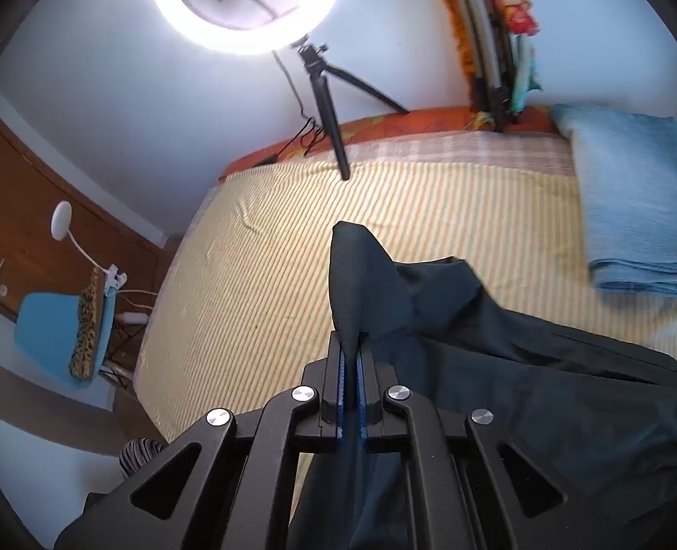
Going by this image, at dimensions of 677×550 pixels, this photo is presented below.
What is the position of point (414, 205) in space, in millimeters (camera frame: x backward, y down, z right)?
(-293, -78, 85)

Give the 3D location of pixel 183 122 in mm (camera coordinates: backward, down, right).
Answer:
(-538, -393, -406)

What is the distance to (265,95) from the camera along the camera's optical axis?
0.426m

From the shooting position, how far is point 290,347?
11.31 inches

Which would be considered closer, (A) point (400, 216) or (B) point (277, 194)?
(A) point (400, 216)

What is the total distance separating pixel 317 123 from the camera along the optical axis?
1.527 feet

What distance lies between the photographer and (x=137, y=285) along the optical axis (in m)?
1.420

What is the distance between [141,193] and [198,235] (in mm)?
917

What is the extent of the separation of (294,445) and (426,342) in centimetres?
16.2

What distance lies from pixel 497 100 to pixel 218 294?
482 millimetres

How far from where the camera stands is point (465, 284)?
207mm

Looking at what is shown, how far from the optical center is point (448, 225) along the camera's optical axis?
0.261m

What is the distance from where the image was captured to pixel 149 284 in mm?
1501

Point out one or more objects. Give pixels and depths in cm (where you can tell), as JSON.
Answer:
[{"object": "pants", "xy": [496, 366], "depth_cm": 17.6}, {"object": "blue chair", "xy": [57, 332]}, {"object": "bed", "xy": [263, 275], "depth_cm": 36.1}, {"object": "tripod", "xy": [329, 120], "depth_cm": 32.6}]

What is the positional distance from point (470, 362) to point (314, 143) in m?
0.442

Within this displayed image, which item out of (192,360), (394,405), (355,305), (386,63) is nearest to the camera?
(394,405)

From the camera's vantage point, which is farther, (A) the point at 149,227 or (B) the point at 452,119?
(A) the point at 149,227

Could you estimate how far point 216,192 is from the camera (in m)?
0.603
